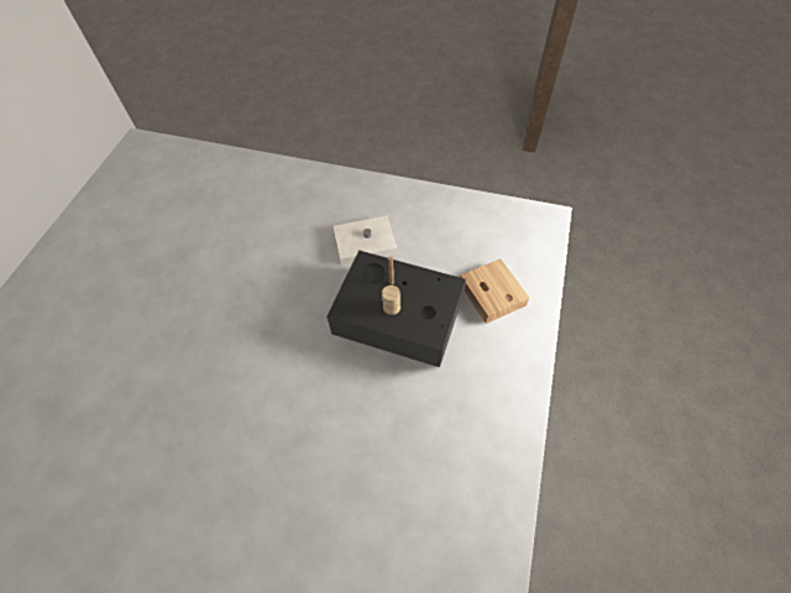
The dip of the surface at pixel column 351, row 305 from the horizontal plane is 0 degrees.
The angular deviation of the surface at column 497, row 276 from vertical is 90 degrees.
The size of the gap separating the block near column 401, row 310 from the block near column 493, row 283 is 10 mm.
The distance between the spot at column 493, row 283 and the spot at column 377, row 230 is 243 mm.
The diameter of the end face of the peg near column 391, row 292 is 27 mm.
